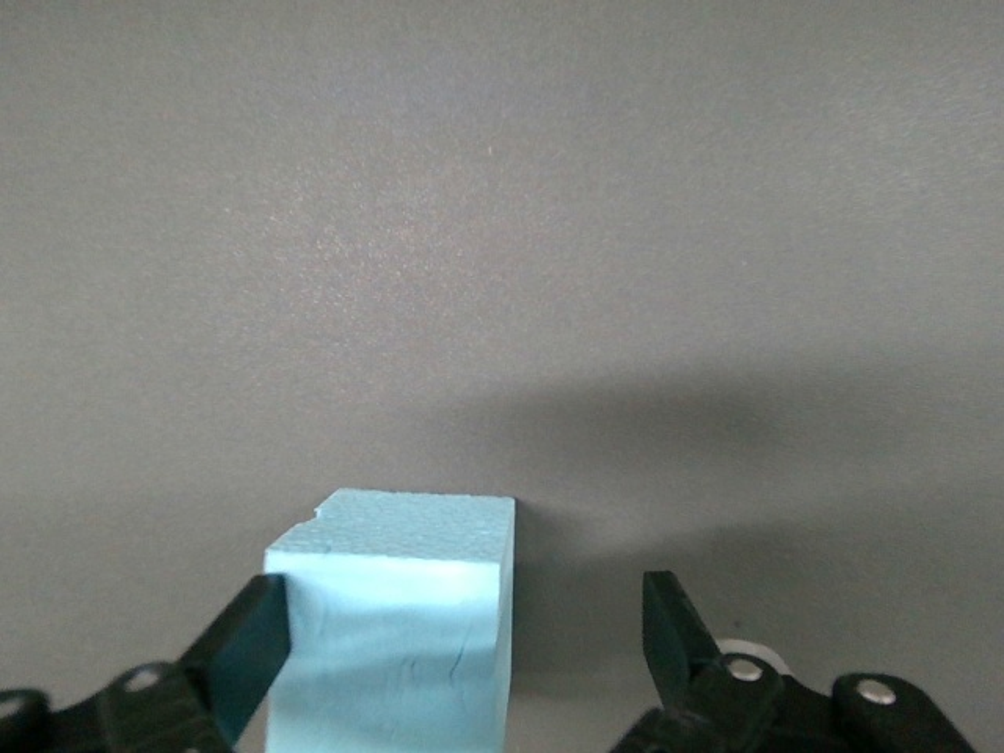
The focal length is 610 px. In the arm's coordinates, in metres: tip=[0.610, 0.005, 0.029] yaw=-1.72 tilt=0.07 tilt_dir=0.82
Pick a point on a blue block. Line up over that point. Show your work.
Blue block: at (400, 620)
Spot straight below the gripper: (468, 613)
Gap right in the image ≈ -0.013 m
Gap up in the image ≈ 0.007 m
Image right, in the arm's axes = (cos(yaw), sin(yaw)) = (cos(-1.72), sin(-1.72)) = (-0.149, -0.989)
Image up, in the arm's axes = (-sin(yaw), cos(yaw)) = (0.989, -0.149)
Move = gap right * image right + gap up * image up = -0.013 * (-0.149, -0.989) + 0.007 * (0.989, -0.149) = (0.009, 0.012) m
New position = tip + move = (0.610, 0.005) + (0.009, 0.012) = (0.619, 0.017) m
Length of the move = sqrt(0.009^2 + 0.012^2) = 0.015 m
Lined up before moving (within 0.02 m)? 0.015 < 0.02, so yes
